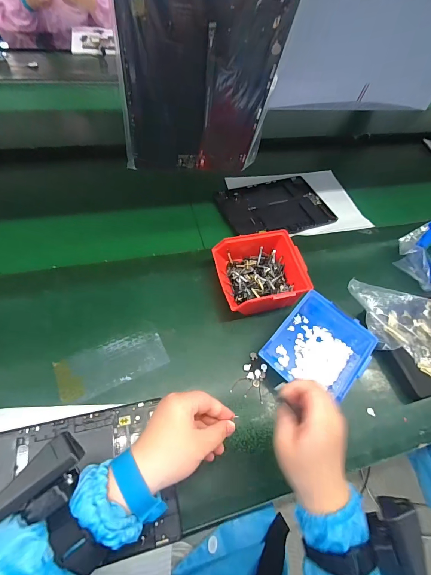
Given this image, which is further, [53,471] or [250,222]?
[250,222]

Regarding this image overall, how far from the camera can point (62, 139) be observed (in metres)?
1.14

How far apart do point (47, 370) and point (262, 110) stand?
0.45 metres

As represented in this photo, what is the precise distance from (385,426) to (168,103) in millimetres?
514

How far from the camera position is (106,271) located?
1.641 ft

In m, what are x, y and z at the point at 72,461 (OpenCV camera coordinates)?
(-0.121, 0.147, 0.247)

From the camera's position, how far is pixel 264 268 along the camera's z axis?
1.671 feet

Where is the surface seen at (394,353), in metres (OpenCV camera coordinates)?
(0.291, 0.107, 0.474)

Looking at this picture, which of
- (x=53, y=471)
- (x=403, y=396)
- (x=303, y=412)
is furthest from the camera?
(x=403, y=396)

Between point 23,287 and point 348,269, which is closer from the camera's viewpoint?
point 23,287

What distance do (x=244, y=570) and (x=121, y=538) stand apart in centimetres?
27.3

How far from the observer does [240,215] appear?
1.983 ft

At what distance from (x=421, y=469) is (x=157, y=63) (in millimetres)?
1031

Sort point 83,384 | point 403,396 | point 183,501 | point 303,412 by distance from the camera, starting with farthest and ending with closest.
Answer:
1. point 403,396
2. point 83,384
3. point 183,501
4. point 303,412

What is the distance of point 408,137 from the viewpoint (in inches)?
35.69

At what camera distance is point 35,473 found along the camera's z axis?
0.782ft

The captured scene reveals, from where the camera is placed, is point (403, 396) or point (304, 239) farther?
point (304, 239)

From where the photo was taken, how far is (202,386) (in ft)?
1.39

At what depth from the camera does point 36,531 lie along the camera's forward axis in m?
0.22

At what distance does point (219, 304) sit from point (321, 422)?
261 millimetres

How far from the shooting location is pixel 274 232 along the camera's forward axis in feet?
1.67

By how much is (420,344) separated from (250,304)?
29.9 cm

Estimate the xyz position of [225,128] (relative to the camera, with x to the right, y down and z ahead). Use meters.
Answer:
(0.013, -0.198, 0.363)
